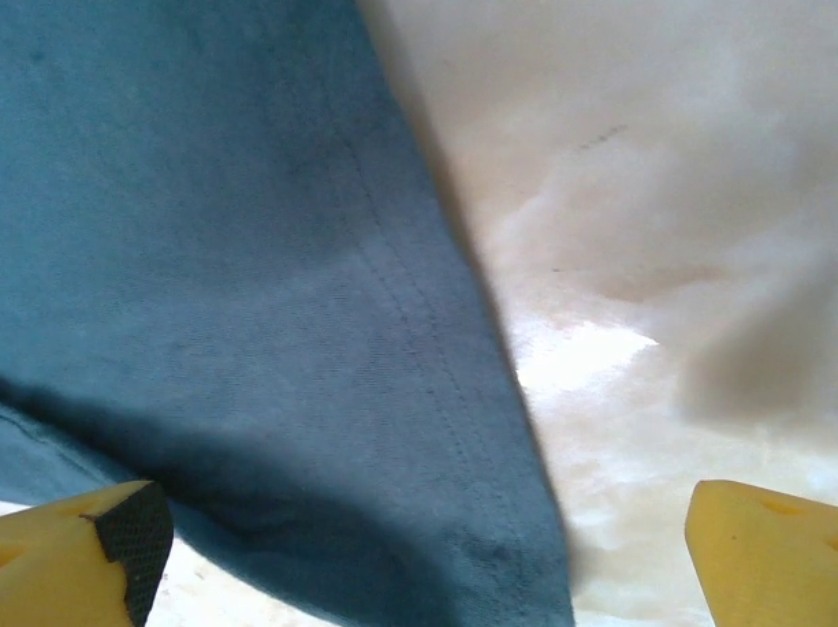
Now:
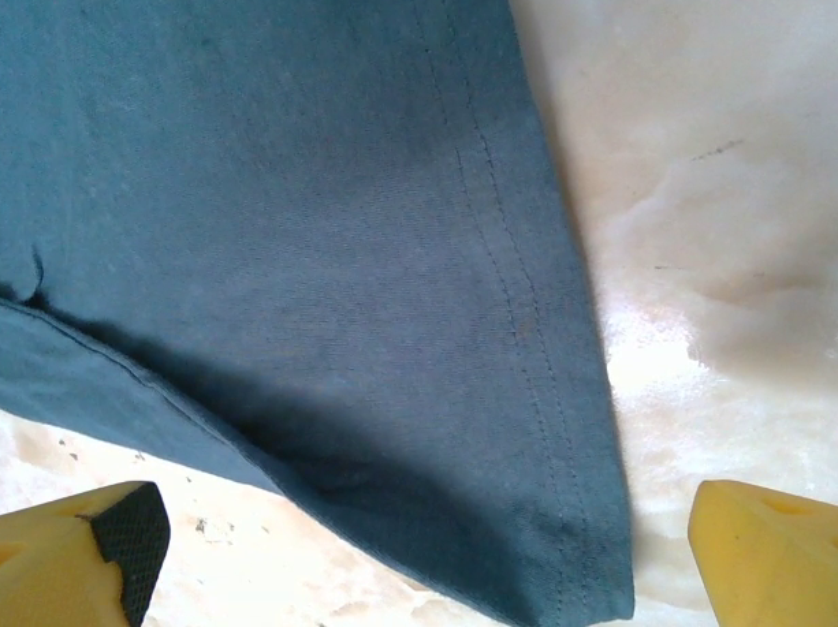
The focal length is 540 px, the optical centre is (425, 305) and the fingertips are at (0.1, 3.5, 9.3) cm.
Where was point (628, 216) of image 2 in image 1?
[518, 217]
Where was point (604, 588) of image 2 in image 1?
[542, 612]
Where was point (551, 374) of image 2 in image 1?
[459, 394]
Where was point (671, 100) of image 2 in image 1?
[546, 86]
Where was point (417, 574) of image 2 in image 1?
[344, 620]
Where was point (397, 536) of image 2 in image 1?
[321, 579]
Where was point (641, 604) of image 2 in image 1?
[589, 619]
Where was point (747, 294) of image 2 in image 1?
[650, 292]
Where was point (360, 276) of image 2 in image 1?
[247, 304]
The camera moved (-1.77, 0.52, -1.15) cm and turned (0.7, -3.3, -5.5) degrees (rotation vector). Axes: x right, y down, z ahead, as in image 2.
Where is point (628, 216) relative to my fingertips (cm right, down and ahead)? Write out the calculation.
Match in image 1: (518, 217)
Lens distortion: small
Corrected for the turn = (518, 217) rotated by (-0.7, 3.3, 5.5) degrees = (558, 234)
Shift in x = 558 − 628 = -70 px
Pixels from centre = 558 − 425 = 133 px
Depth = (focal length × move right − pixels from centre × move ahead) / shift = (540 × (-1.77) − 133 × (-1.15)) / (-70) = (-955.8 − (-152.95)) / (-70) = -802.85 / (-70) = 11.5 cm
Right of the camera = (x − centre x) × depth / focal length = (628 − 425) × 11.5 / 540 = 4.3 cm
Down from the camera = (y − centre y) × depth / focal length = (216 − 305) × 11.5 / 540 = -1.9 cm
Offset = (right, down, depth) − fingertips = (4.3, -1.9, 11.5) − (0.1, 3.5, 9.3) = (4.2, -5.4, 2.2) cm
Between the fingers? no
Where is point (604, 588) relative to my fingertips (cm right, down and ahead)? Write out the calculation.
Match in image 1: (542, 612)
Lens distortion: small
Corrected for the turn = (542, 612) rotated by (-0.7, 3.3, 5.5) degrees = (545, 636)
Shift in x = 545 − 604 = -59 px
Pixels from centre = 545 − 425 = 120 px
Depth = (focal length × move right − pixels from centre × move ahead) / shift = (540 × (-1.77) − 120 × (-1.15)) / (-59) = (-955.8 − (-138)) / (-59) = -817.8 / (-59) = 13.9 cm
Right of the camera = (x − centre x) × depth / focal length = (604 − 425) × 13.9 / 540 = 4.6 cm
Down from the camera = (y − centre y) × depth / focal length = (588 − 305) × 13.9 / 540 = 7.3 cm
Offset = (right, down, depth) − fingertips = (4.6, 7.3, 13.9) − (0.1, 3.5, 9.3) = (4.5, 3.8, 4.6) cm
Between the fingers? no
